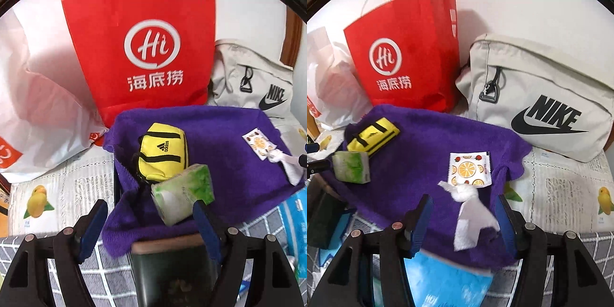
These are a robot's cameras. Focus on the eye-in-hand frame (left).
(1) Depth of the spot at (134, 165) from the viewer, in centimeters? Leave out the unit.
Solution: 19.6
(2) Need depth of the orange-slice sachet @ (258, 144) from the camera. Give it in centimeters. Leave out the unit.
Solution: 23.9
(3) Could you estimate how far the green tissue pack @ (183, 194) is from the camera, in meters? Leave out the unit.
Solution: 0.153
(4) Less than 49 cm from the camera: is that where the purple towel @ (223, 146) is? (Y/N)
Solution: Y.
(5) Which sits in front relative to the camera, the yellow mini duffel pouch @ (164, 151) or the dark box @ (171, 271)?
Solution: dark box
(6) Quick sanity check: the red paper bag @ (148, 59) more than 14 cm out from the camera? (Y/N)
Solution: Y.
